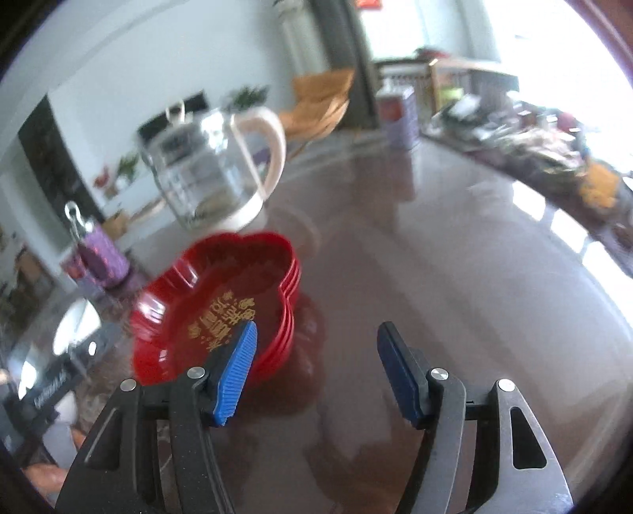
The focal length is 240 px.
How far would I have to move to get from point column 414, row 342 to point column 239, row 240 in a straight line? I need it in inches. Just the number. 7.7
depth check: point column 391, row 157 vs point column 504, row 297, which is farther point column 391, row 157
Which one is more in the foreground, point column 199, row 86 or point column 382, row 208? point column 382, row 208
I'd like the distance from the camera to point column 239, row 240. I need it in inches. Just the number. 9.8
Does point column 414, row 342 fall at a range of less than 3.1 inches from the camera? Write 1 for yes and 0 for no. 0
